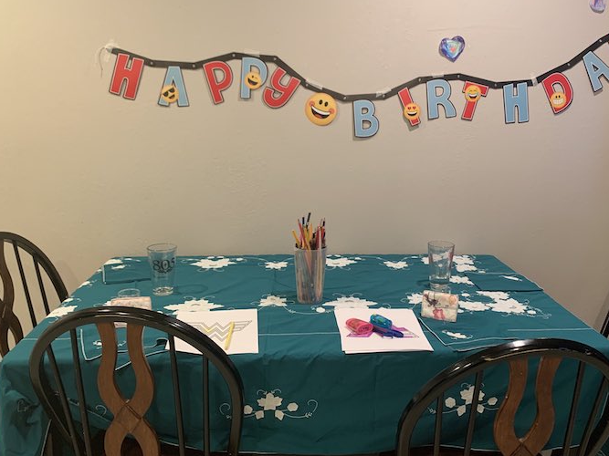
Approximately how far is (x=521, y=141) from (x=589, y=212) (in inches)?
17.1

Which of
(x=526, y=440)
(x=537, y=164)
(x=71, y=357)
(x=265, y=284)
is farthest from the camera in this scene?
(x=537, y=164)

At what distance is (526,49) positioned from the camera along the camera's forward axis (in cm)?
195

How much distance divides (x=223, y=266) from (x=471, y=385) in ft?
3.41

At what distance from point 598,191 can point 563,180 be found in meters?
0.16

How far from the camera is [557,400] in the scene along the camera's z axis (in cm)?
122

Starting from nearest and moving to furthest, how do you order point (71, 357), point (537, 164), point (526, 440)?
point (526, 440)
point (71, 357)
point (537, 164)

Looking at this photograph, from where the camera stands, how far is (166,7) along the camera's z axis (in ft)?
6.24

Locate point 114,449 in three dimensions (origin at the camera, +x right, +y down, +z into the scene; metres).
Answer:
(-0.40, 0.47, 1.07)

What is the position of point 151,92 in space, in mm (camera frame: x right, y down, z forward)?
(-594, -526, 1956)

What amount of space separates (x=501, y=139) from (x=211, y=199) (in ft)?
3.97

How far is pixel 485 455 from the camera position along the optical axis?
128 cm

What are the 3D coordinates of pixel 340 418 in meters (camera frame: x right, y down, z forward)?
(0.09, 0.47, 1.23)

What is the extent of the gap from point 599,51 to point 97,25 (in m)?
1.95

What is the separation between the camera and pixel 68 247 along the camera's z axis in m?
2.07

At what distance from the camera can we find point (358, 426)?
4.06ft

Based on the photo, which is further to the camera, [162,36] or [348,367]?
[162,36]

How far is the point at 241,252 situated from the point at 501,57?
131 centimetres

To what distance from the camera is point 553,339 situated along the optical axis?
0.93m

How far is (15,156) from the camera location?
1998 mm

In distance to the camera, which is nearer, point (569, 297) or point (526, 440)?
point (526, 440)

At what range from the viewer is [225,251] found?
2.10 m

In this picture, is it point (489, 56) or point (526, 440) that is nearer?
point (526, 440)
